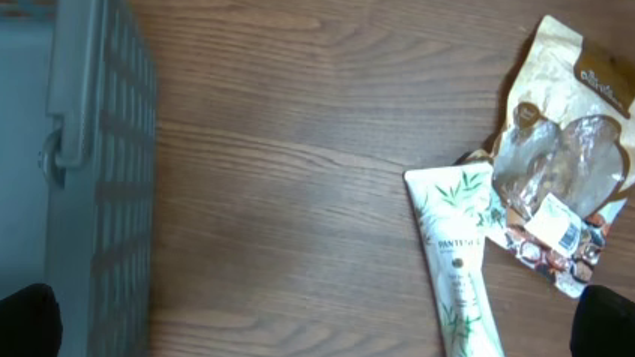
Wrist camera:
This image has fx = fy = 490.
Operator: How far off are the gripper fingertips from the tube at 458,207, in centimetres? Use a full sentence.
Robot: The tube at 458,207 lies roughly 36.1 centimetres from the fingertips.
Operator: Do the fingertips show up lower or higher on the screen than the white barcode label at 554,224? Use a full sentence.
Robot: In the image, the fingertips appear lower than the white barcode label at 554,224.
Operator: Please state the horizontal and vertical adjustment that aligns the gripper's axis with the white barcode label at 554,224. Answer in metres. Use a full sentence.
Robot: In the gripper frame, pointing the fingers straight at the white barcode label at 554,224 calls for a shift of 0.221 metres to the right and 0.187 metres down.
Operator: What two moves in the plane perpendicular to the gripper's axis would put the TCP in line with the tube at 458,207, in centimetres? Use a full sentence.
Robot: In gripper coordinates, pointing the fingers straight at the tube at 458,207 calls for a shift of 13.3 centimetres to the right and 17.1 centimetres down.
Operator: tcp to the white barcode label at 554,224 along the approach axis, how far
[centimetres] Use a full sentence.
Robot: The gripper's remaining advance to be level with the white barcode label at 554,224 is 28.7 centimetres.
